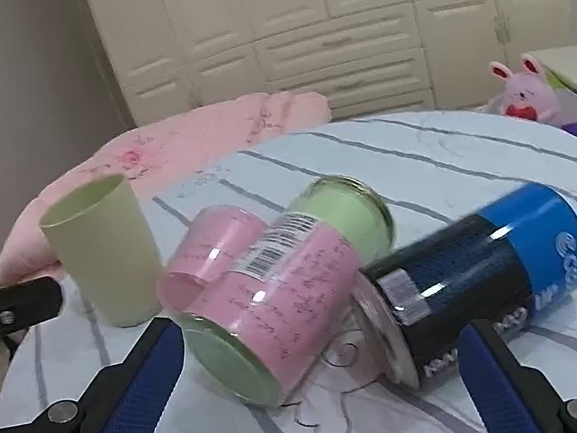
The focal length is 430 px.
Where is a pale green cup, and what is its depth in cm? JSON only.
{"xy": [96, 228], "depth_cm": 26.3}
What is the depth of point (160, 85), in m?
2.130
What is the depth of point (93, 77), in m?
3.168
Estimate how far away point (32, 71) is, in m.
2.484
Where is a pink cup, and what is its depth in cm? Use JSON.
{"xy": [220, 231], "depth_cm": 27.4}
